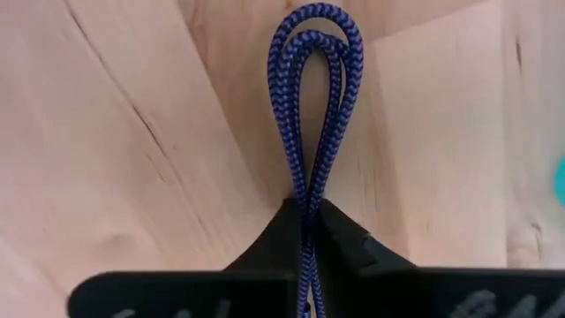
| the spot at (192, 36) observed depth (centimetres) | 8.0 |
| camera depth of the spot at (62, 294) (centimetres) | 11.1 |
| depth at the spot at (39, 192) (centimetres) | 9.5 |
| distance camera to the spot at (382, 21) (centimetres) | 8.1 |
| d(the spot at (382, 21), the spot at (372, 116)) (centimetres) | 2.7 |
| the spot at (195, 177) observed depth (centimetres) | 9.6 |
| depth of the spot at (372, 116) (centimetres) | 9.1 |
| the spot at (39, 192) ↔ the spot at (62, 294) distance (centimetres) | 4.6 |
